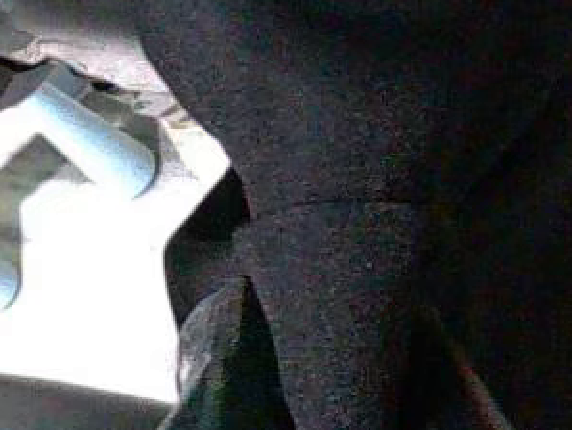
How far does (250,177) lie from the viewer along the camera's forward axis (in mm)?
75

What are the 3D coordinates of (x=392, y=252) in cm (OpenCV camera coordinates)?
(0.9, 0.3, 6.3)

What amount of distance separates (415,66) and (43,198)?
1.109 metres

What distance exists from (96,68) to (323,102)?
0.289m

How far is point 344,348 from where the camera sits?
2.43 inches

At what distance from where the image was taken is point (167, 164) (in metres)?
1.036

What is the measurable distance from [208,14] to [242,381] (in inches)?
1.46

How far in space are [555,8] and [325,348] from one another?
0.147ft

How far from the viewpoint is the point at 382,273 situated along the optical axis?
6.3 cm

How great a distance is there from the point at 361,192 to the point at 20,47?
289mm

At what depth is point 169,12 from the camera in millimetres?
83

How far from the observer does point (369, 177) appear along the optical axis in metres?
0.067

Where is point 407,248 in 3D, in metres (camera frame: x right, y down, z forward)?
(0.010, 0.003, 0.064)

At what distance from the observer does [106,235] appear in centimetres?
103.6

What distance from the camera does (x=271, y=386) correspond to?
0.222 ft

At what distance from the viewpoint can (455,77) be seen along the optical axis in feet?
0.236

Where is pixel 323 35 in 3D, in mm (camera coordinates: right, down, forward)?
(3, -17, 73)
